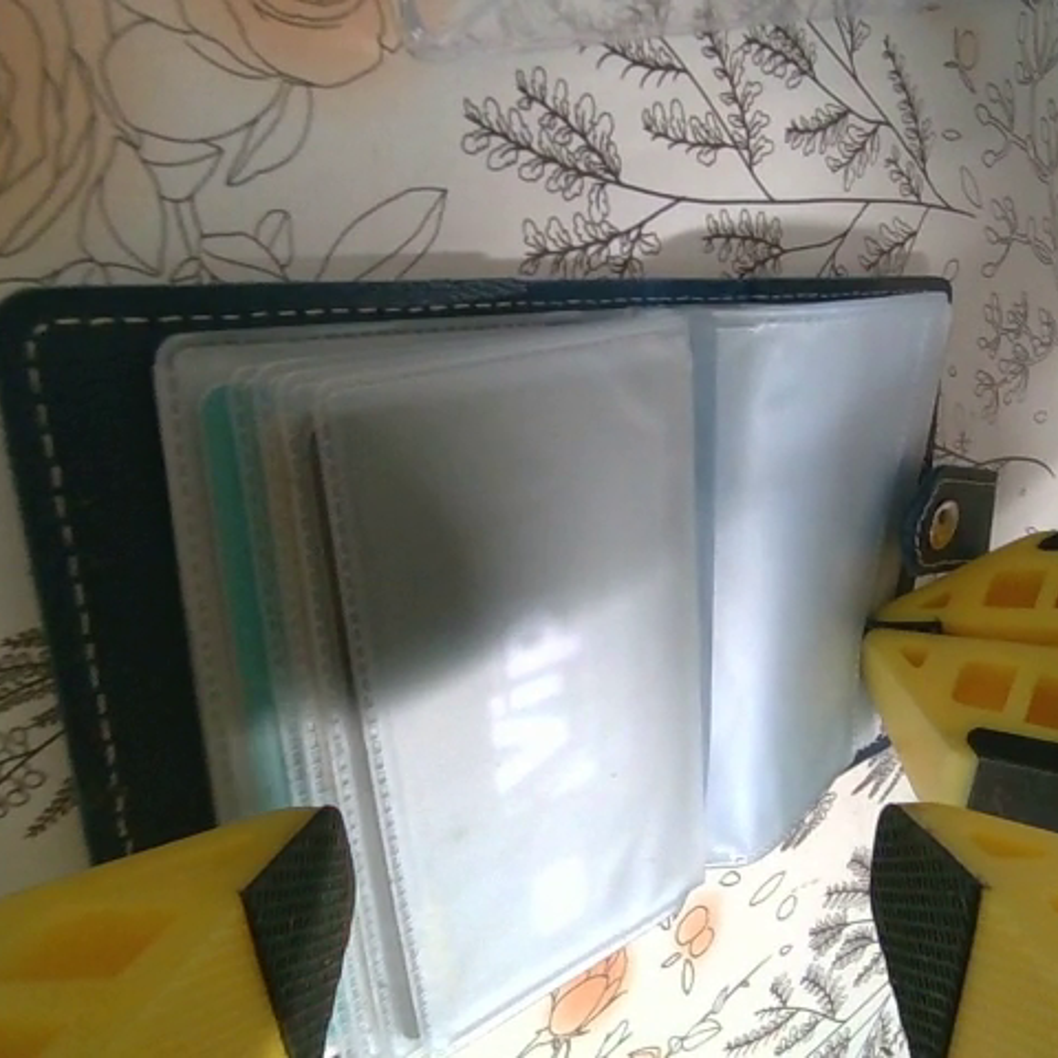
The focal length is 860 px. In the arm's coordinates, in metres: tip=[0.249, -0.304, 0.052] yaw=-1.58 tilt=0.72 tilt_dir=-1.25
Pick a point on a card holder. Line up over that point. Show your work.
Card holder: pixel (78, 554)
Spot straight below the gripper: (490, 761)
Offset right in the image ~ -0.041 m
Offset up in the image ~ 0.034 m
Image right, in the arm's axes = (cos(yaw), sin(yaw)) = (cos(-1.58), sin(-1.58)) = (-0.009, -1.000)
Image up, in the arm's axes = (-sin(yaw), cos(yaw)) = (1.000, -0.009)
Move = offset right * image right + offset up * image up = -0.041 * (-0.009, -1.000) + 0.034 * (1.000, -0.009) = (0.034, 0.041) m
New position = tip + move = (0.249, -0.304) + (0.034, 0.041) = (0.283, -0.263) m
Length of the move = sqrt(0.034**2 + 0.041**2) = 0.053 m
Lined up before moving (within 0.02 m)? 0.053 >= 0.02, so no
